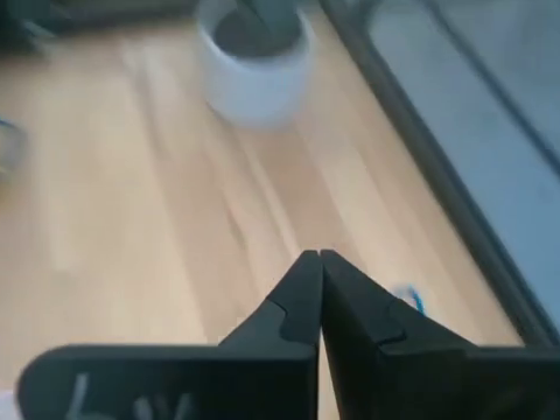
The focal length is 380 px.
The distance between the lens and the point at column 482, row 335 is 31 centimeters.
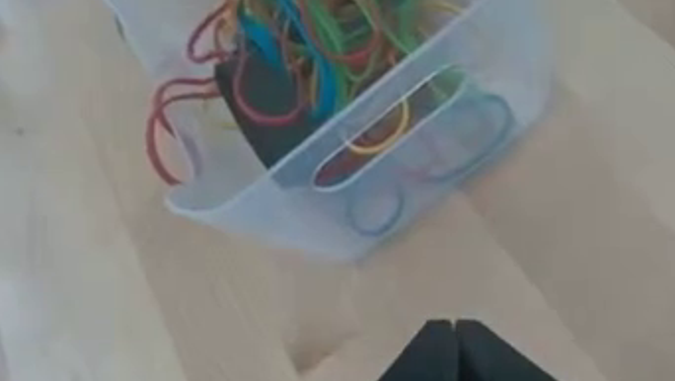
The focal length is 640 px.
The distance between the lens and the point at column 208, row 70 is 35 centimeters.
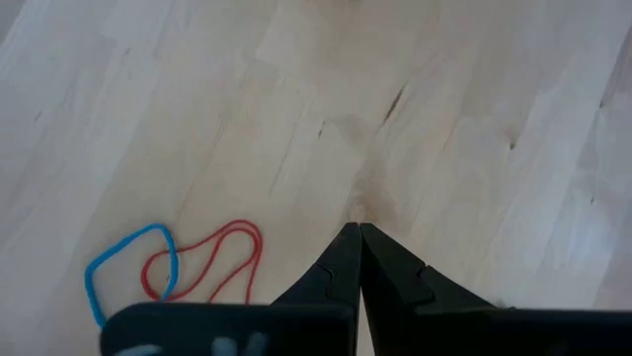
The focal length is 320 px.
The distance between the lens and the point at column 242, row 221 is 20 centimeters.
